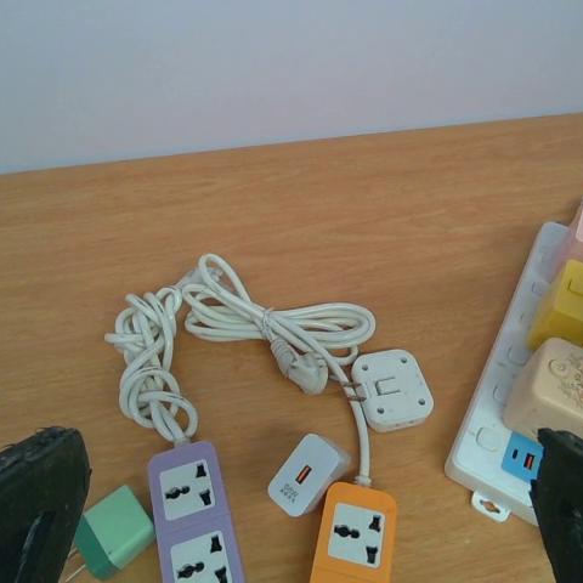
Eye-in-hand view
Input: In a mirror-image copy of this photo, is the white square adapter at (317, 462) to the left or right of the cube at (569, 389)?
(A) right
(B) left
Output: A
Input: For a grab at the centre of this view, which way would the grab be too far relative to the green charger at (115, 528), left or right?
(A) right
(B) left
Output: A
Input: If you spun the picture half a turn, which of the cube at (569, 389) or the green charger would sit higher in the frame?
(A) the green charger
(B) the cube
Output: A
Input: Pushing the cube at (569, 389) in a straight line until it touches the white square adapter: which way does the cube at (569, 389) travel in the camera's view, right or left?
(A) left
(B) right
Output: A
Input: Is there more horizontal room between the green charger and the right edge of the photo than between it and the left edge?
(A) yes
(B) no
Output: A
